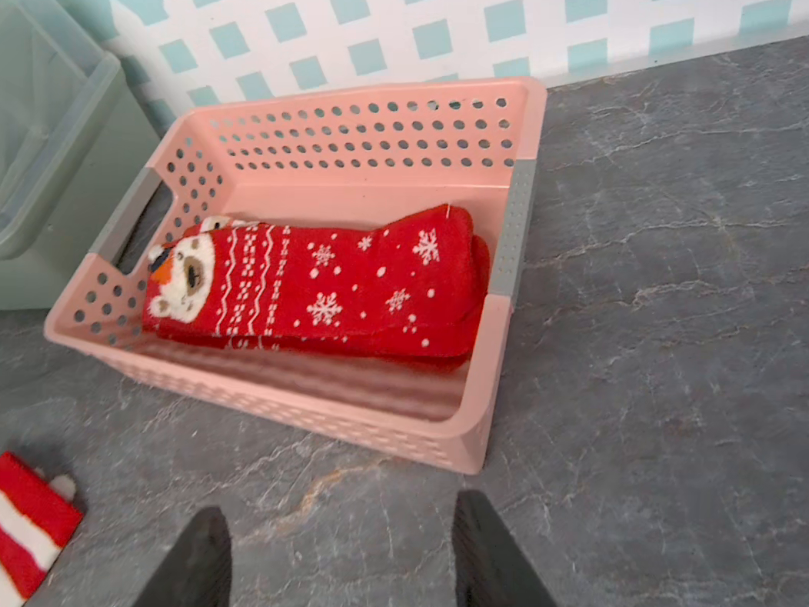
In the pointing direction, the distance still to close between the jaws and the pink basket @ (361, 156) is 13.5 inches.
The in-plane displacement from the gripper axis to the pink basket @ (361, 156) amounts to 0.8 inches right and 1.3 inches down.
